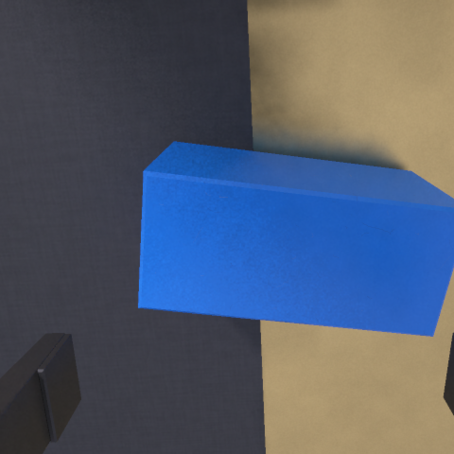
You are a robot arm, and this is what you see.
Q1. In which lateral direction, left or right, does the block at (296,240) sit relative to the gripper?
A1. I'd say right.

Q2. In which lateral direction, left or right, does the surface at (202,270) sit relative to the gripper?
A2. I'd say left.

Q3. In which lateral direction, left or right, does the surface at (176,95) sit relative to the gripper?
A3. I'd say left.

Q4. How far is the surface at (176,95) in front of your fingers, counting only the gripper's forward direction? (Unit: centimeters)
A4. Still 7.7cm.

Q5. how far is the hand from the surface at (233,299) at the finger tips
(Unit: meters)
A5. I estimate 0.027m.

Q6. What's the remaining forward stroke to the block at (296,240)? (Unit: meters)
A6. Approximately 0.024m.

